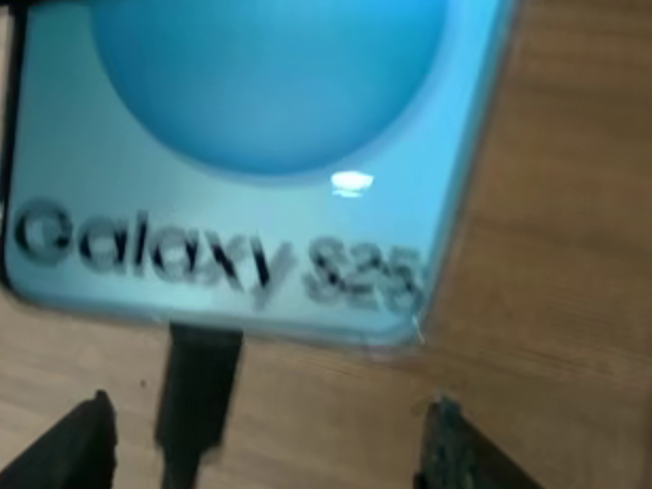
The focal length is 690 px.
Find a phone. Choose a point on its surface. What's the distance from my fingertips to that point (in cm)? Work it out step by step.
Where the fingertips would meet: at (267, 434), depth ≈ 9.5 cm
Phone: at (248, 96), depth ≈ 10.2 cm
Forward = object depth - fingertip depth = 10.2 - 9.5 = 0.7 cm
Right of the fingertips ≈ -0.3 cm
Down from the fingertips ≈ -4.8 cm
Total distance = sqrt(forward^2 + right^2 + down^2) = sqrt(0.7^2 + (-0.3)^2 + (-4.8)^2) = 4.9 cm
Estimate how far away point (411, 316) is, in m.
0.111
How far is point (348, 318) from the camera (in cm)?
10.9
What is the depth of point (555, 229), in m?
0.283
